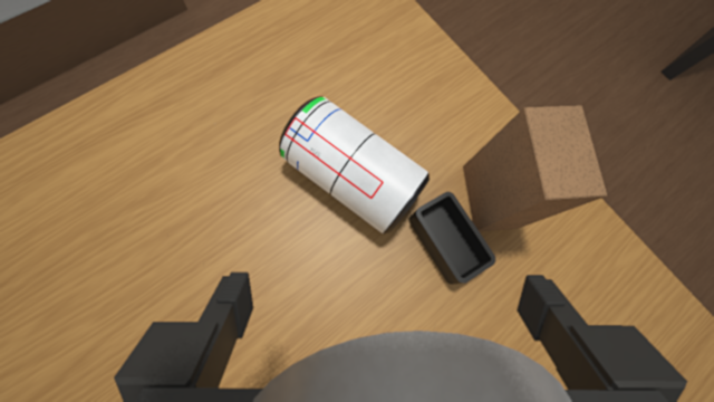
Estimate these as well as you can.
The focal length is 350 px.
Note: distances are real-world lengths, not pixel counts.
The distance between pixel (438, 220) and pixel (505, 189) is 7.6 cm.
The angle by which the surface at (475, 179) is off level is 90°.
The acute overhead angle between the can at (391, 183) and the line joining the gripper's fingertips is 36°.
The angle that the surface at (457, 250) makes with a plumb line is 90°.
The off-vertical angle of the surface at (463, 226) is 3°.
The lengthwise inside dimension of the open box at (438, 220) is 6.7 cm.
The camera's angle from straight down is 16°.
